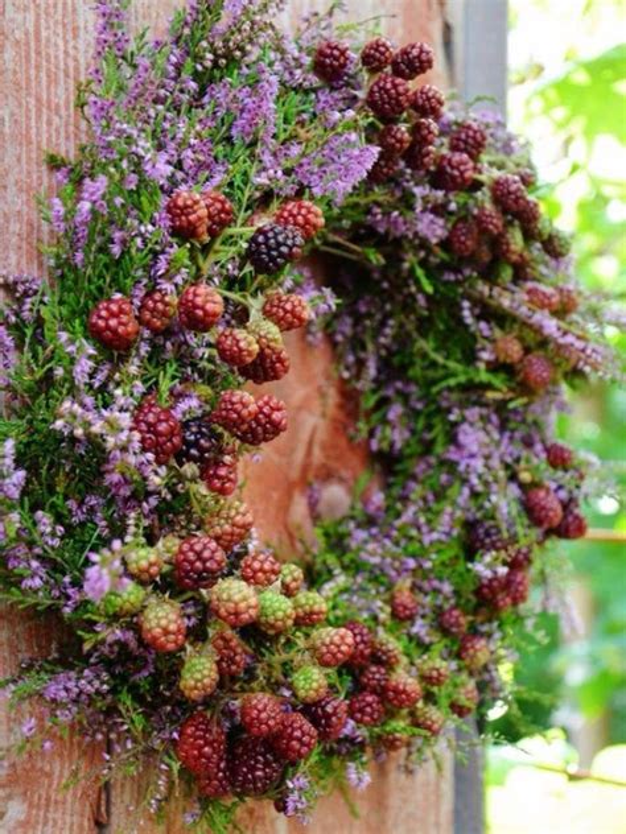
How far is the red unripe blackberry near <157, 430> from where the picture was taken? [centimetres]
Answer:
45.5
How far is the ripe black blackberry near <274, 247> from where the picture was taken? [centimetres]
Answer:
47.8
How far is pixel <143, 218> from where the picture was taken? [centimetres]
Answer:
46.5
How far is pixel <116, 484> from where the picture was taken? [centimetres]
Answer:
46.0
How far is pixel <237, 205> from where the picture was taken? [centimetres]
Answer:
49.1
